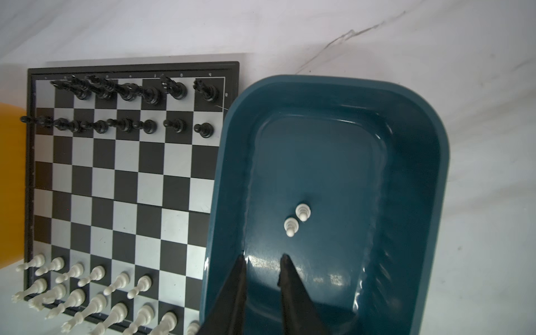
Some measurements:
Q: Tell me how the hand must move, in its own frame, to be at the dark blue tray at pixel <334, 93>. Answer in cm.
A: right by 6.1 cm, then up by 6.4 cm, then forward by 9.5 cm
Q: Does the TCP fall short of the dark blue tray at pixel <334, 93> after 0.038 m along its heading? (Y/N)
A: Y
